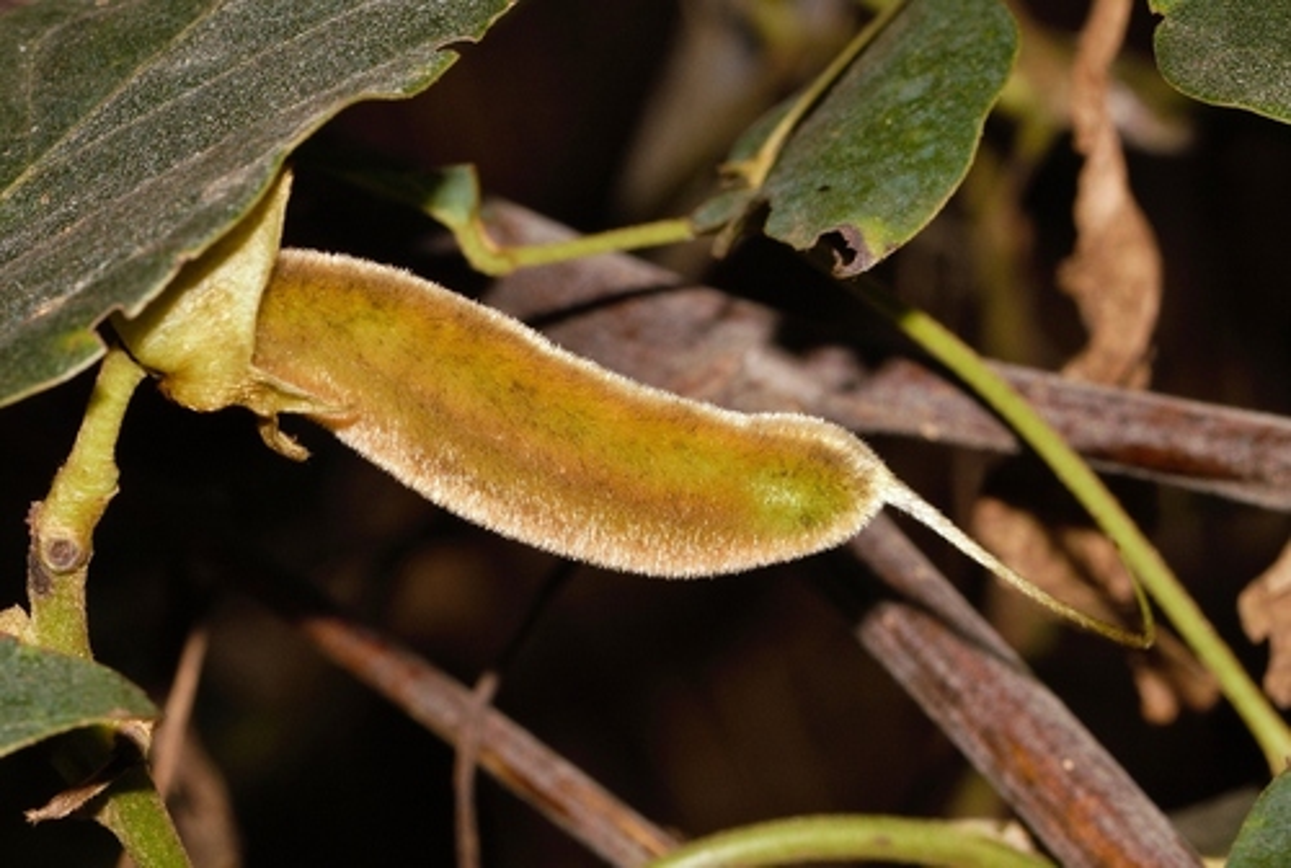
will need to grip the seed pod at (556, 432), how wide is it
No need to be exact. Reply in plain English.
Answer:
Close to 1 cm.
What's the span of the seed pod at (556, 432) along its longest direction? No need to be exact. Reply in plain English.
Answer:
3 cm, roughly.
